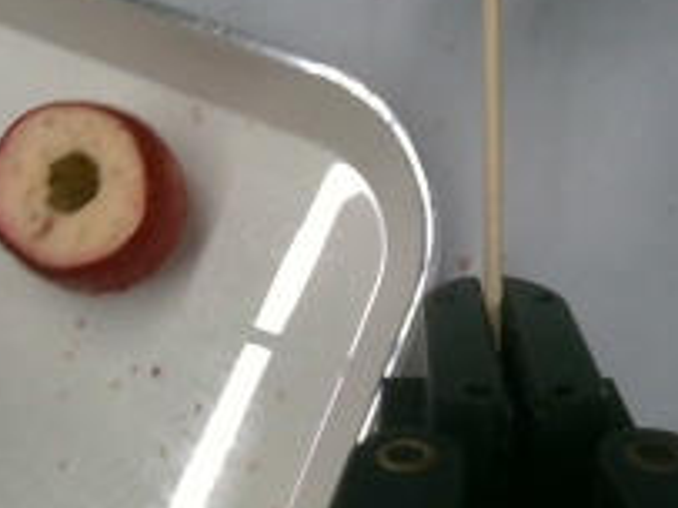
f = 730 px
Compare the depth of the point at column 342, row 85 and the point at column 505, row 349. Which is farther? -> The point at column 342, row 85.
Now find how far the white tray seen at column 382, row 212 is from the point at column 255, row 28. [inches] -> 1.8 inches.
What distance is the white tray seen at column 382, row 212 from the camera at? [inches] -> 5.2 inches.
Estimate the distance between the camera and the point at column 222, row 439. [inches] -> 5.0 inches.
